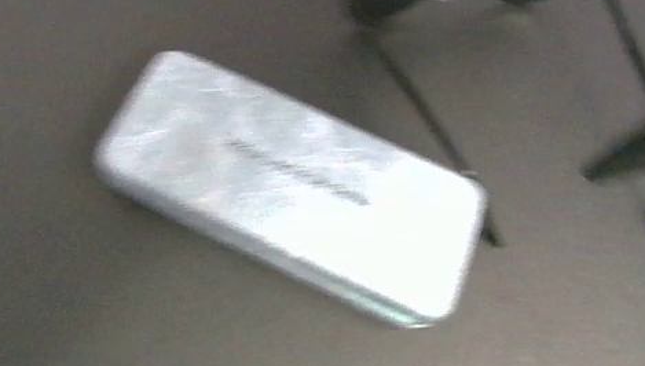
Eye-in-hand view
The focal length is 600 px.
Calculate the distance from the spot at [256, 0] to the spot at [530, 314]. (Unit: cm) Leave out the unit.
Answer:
21.0
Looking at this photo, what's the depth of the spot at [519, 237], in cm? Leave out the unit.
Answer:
30.7
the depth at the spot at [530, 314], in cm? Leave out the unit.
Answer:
29.5
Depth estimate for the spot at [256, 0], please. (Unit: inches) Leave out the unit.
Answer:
12.7
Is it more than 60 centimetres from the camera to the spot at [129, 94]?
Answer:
Nope
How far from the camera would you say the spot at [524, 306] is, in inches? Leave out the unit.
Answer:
11.6
